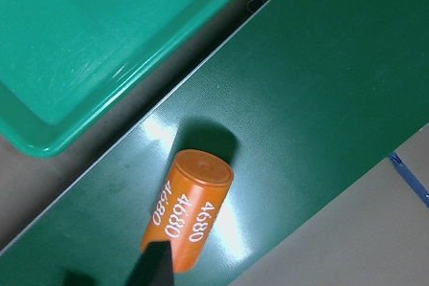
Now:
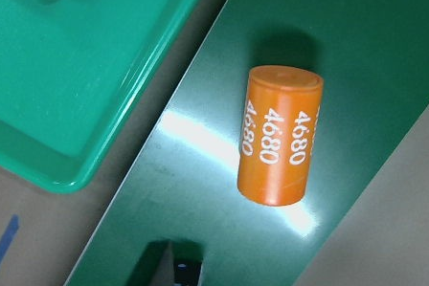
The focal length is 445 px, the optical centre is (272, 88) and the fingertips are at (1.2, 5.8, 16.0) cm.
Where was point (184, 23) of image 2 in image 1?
[190, 36]
